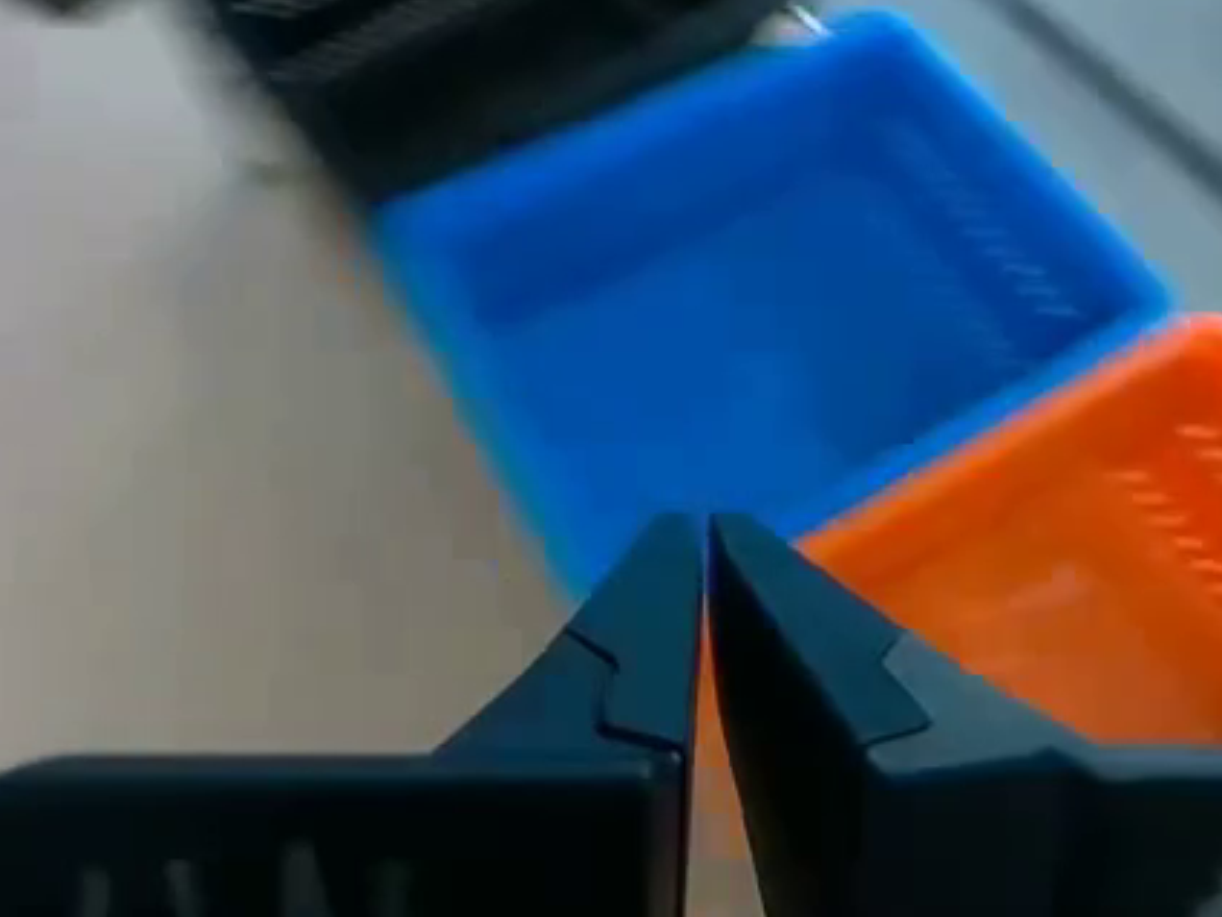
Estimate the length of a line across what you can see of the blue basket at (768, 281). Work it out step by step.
True size ≈ 20.4 cm
Edge pixels: (476, 428), (1030, 151)
Size in pixels = √((1030 - 476)² + (428 - 151)²) = 619 px
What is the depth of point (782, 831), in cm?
7.8
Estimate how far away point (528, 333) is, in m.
0.343
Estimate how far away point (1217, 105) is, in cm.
118.7
